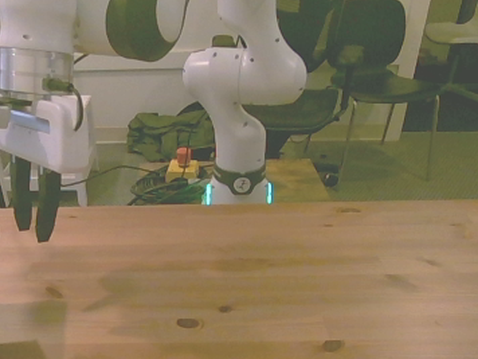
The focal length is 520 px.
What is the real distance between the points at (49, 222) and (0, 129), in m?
0.141
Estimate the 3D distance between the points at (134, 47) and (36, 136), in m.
0.150
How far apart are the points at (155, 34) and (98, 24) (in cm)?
6.9
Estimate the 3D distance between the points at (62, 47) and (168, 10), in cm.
12.5
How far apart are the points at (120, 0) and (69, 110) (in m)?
0.137
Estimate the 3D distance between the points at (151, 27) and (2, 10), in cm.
16.2
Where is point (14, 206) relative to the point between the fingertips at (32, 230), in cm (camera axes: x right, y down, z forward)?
-2.7, -3.2, 0.9
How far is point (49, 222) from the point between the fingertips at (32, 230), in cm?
4.7
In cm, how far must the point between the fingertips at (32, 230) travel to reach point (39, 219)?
5.0
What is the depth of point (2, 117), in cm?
66.0
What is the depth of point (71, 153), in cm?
56.2
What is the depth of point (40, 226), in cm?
63.2
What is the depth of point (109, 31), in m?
0.594
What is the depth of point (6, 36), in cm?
56.9
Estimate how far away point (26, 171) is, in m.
0.675
